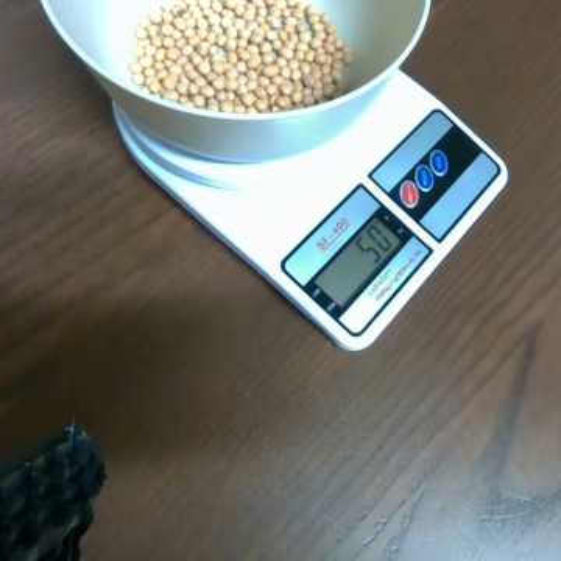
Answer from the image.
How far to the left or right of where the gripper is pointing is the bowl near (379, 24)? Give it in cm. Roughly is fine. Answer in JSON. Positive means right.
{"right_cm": 2}
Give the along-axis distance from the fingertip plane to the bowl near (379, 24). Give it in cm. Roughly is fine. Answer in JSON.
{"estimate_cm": 22}
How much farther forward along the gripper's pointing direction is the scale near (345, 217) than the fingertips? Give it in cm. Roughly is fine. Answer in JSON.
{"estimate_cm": 19}
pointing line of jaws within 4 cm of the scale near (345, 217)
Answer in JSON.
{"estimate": true}
